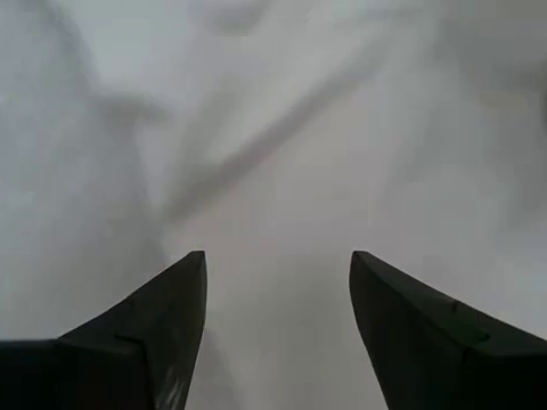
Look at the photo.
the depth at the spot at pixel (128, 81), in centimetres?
About 13.8 centimeters
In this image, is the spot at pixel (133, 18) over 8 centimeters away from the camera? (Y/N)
Y
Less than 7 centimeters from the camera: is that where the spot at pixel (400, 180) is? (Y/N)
N
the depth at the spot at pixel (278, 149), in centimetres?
About 14.0 centimeters
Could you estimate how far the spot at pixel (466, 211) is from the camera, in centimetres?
About 14.5 centimeters
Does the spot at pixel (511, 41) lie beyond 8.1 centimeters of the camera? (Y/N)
Y
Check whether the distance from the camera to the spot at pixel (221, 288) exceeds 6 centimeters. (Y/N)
Y
